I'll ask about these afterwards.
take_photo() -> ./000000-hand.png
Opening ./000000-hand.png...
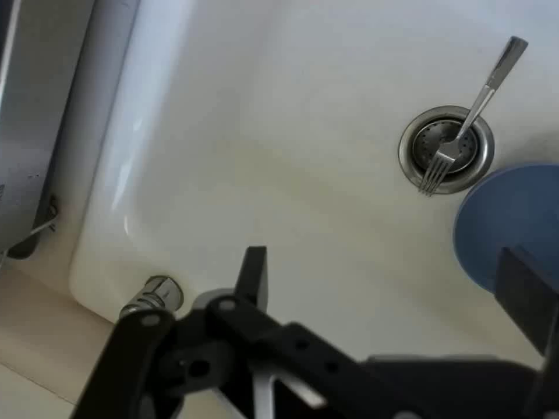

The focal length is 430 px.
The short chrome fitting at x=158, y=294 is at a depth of 17.2 in.
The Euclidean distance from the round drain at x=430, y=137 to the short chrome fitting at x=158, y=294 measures 14.5 in.
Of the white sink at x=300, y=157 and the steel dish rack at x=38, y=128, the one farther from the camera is the white sink.
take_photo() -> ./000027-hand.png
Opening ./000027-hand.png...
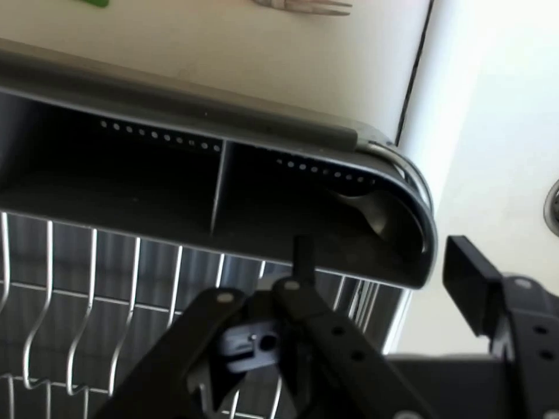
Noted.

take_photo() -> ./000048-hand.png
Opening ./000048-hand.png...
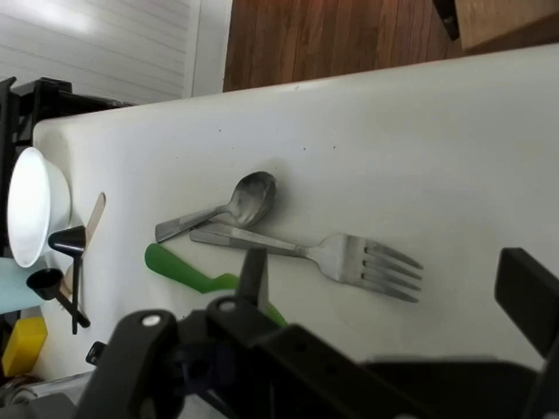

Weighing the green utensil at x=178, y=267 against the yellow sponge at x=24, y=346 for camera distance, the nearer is the green utensil.
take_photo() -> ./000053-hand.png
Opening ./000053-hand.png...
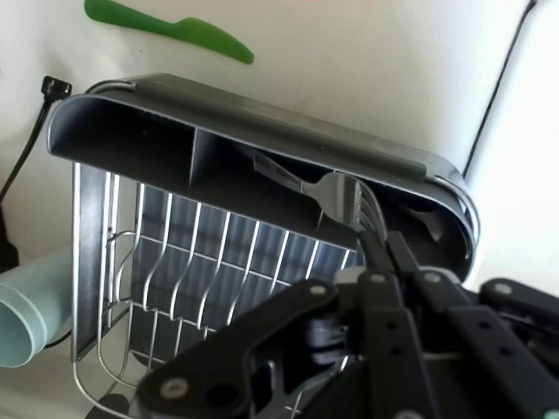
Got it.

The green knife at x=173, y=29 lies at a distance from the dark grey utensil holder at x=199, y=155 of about 7.3 in.
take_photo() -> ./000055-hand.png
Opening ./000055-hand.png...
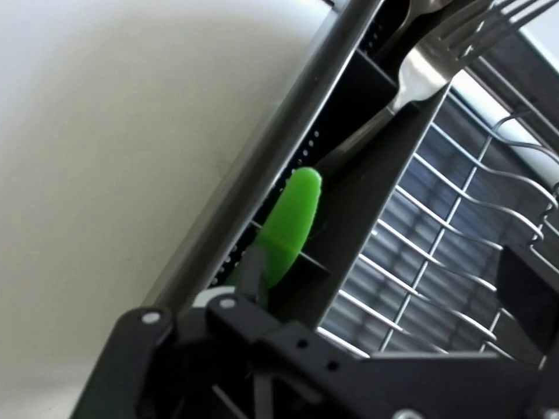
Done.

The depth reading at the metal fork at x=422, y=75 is 8.2 in.
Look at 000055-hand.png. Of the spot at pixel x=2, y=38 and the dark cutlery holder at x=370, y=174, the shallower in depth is the dark cutlery holder at x=370, y=174.
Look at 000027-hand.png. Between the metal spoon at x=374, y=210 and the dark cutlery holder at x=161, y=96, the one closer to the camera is the dark cutlery holder.
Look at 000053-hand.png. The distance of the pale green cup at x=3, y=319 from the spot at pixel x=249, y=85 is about 13.7 in.
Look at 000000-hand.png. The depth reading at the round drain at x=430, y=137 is 20.7 in.
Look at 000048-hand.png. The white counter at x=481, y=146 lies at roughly 7.3 in from the camera.
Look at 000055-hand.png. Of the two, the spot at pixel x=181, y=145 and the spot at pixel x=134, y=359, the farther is the spot at pixel x=181, y=145.
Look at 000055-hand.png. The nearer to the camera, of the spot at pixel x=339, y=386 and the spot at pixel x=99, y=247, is the spot at pixel x=339, y=386.
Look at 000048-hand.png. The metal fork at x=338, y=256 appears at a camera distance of 9.3 in.
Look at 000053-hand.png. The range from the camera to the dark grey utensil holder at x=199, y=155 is 11.9 in.
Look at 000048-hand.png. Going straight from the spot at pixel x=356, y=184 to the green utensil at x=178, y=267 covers 6.9 in.
